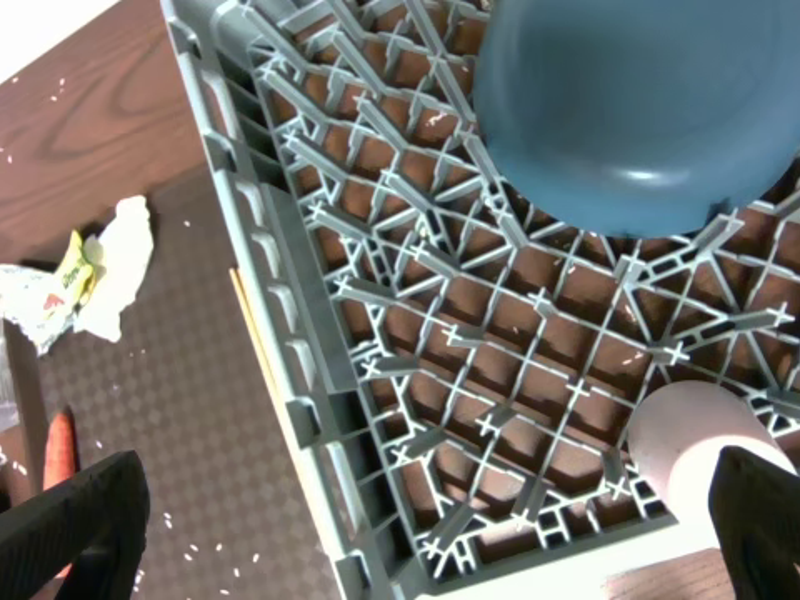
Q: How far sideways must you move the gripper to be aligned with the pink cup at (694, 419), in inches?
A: 5.3 in right to line up with the pink cup.
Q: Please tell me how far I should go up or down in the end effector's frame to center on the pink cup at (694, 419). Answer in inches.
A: The TCP, moving up or down in the gripper frame to center on the pink cup at (694, 419), needs to go 4.1 in down.
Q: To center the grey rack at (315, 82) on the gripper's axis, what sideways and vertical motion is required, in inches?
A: Move the gripper 4.0 in left and 1.9 in up.
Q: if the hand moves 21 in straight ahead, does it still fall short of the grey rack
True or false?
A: False
